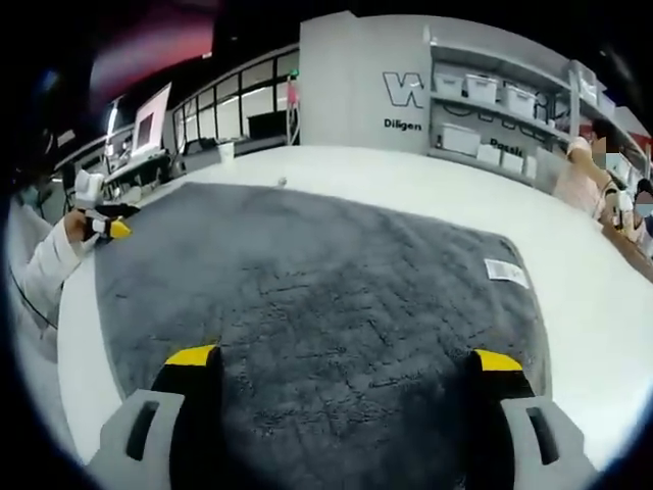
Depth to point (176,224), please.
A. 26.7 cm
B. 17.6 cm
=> A. 26.7 cm
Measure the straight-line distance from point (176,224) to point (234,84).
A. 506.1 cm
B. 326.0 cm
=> A. 506.1 cm
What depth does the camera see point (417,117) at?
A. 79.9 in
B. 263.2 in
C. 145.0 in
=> A. 79.9 in
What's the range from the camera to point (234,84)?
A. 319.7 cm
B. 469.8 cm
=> A. 319.7 cm
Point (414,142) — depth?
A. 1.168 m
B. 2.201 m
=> B. 2.201 m
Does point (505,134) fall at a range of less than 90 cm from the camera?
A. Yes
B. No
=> B. No
